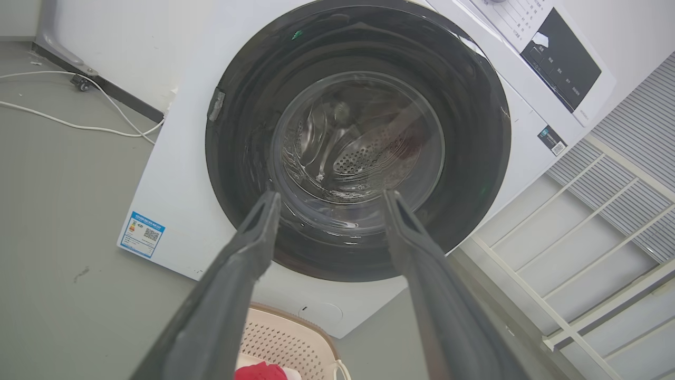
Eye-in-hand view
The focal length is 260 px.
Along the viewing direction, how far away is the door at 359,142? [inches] The depth is 20 inches.
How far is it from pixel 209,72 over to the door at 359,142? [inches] Roughly 11 inches.
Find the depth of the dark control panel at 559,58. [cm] Roughly 42 centimetres from the viewpoint.
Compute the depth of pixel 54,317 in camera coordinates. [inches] 17 inches, roughly.
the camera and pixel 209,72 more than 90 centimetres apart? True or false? False.
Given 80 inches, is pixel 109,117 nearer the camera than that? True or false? True.
